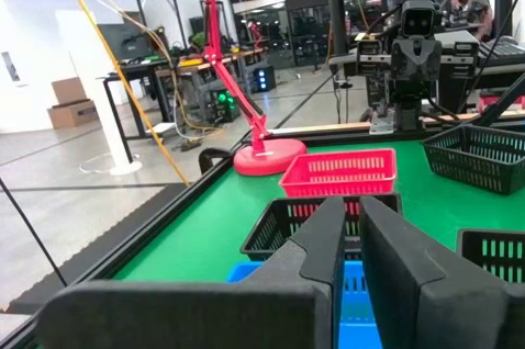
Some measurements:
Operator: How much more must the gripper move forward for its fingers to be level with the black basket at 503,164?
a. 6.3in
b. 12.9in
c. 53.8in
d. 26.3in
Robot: b
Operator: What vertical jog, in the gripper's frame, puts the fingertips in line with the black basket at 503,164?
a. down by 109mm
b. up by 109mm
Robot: a
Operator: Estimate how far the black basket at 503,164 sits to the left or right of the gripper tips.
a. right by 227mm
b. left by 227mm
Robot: a
